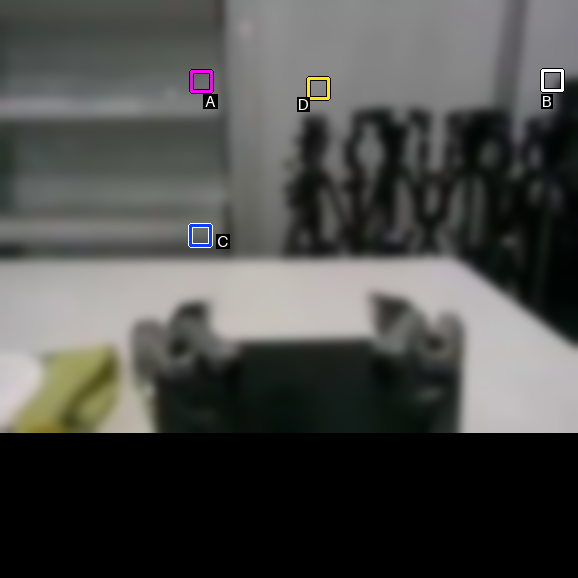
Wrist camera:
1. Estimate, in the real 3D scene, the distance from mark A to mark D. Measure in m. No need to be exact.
approximately 0.5 m
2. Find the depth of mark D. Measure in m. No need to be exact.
approximately 1.7 m
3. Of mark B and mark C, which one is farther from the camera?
mark B
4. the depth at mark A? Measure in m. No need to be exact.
approximately 1.5 m
